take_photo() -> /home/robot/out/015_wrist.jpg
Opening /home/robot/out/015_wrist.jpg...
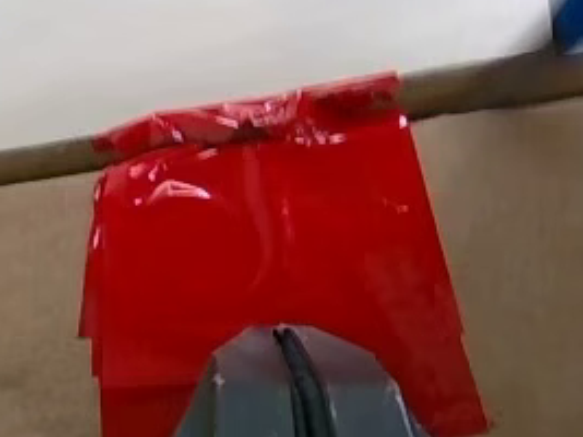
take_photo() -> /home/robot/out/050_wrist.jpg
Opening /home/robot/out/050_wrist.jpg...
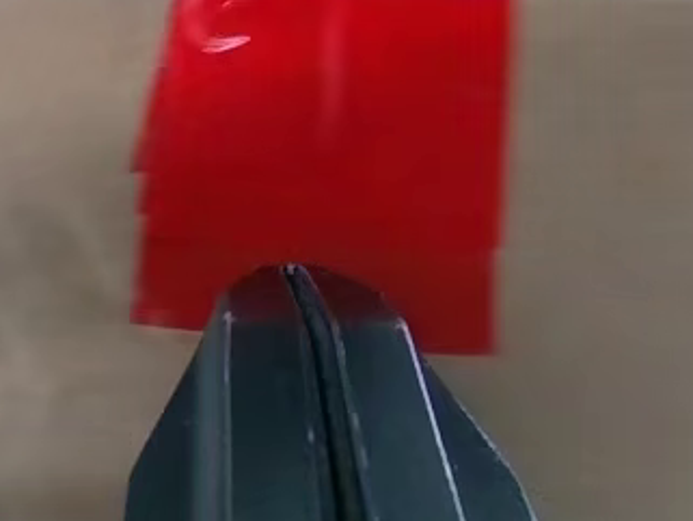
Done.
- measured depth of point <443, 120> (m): 0.105
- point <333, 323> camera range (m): 0.077
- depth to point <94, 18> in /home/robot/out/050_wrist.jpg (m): 0.119
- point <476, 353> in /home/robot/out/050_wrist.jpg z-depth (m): 0.103
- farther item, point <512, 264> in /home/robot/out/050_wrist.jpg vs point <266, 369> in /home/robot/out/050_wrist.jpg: point <512, 264> in /home/robot/out/050_wrist.jpg
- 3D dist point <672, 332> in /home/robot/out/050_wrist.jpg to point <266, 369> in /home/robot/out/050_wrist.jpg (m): 0.056
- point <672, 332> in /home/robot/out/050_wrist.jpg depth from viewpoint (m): 0.104
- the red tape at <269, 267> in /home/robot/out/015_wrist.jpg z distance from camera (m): 0.109
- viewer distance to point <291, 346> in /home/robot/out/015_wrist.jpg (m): 0.084
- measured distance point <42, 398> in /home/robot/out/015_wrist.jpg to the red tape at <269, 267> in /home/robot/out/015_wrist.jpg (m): 0.034
